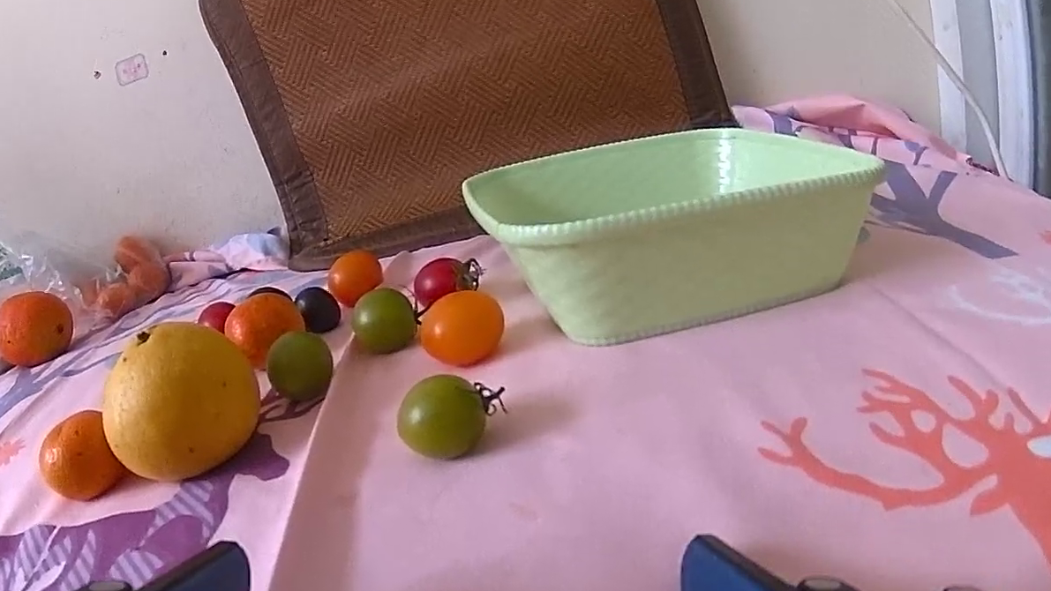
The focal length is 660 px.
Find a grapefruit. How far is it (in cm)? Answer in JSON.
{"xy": [182, 401], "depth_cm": 21.7}
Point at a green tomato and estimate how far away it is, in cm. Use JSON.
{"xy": [442, 415], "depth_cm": 20.2}
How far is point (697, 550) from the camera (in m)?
0.129
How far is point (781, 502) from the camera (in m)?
0.158
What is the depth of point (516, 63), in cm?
47.7
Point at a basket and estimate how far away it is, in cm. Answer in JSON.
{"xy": [671, 258], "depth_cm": 22.2}
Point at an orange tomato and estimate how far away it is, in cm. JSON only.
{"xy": [461, 327], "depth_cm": 25.6}
